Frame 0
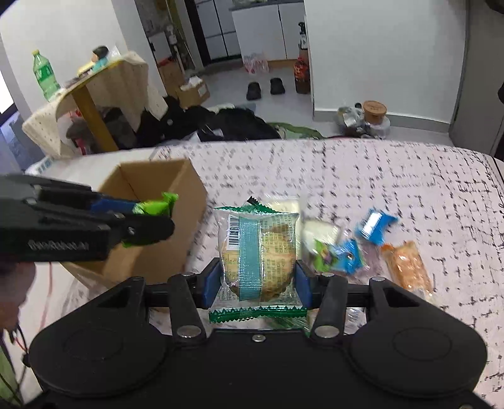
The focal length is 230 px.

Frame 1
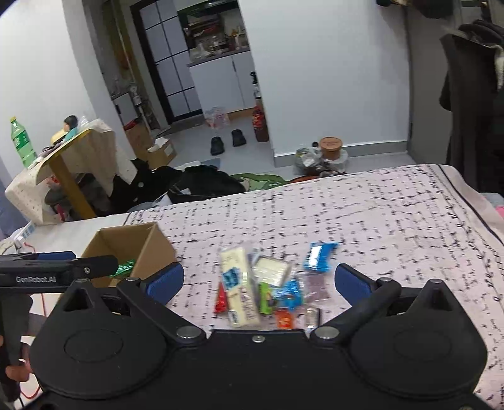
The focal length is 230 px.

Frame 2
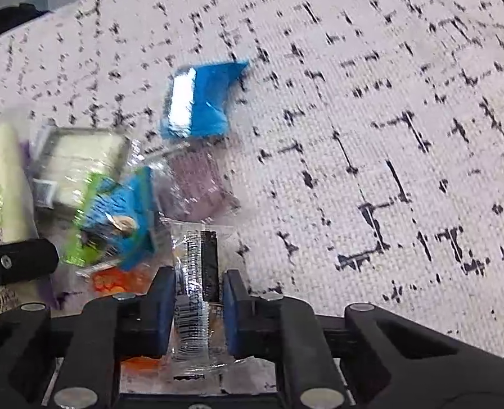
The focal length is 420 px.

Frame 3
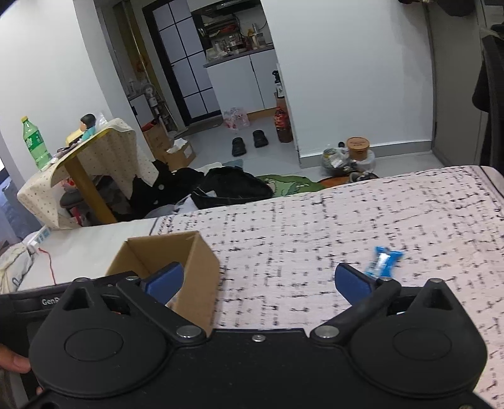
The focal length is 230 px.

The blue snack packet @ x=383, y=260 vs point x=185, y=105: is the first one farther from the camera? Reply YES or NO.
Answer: NO
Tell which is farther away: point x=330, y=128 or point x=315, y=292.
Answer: point x=330, y=128
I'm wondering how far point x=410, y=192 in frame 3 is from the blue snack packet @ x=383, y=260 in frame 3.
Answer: approximately 0.187 m
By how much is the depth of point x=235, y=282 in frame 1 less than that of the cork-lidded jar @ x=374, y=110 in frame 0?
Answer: 0.756 m
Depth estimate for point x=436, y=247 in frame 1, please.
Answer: approximately 0.291 m
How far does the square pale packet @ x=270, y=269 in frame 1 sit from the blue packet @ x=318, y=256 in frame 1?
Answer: approximately 0.072 m
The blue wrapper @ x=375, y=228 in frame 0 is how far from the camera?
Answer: approximately 0.271 m
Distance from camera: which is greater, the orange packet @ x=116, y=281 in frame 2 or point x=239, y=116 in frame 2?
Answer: point x=239, y=116 in frame 2
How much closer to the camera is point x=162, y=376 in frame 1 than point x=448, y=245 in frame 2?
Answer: 0.133 m
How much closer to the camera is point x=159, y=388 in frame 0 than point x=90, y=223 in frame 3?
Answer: 1.158 m
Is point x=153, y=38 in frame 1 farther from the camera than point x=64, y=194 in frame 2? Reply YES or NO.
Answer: YES
